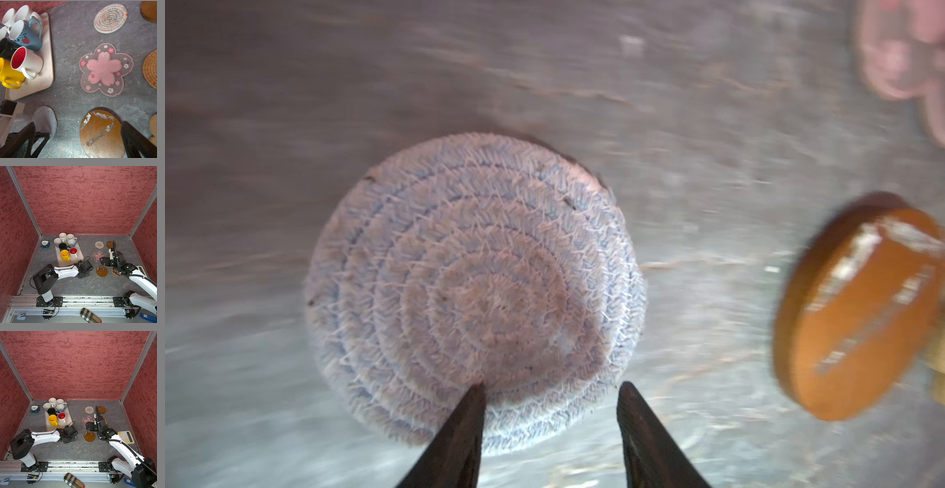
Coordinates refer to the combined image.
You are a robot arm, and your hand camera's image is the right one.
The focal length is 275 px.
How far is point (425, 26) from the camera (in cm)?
7.4
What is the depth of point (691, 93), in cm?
9.9
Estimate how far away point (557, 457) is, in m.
0.118
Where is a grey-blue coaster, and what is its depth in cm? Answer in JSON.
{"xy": [475, 287], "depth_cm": 8.7}
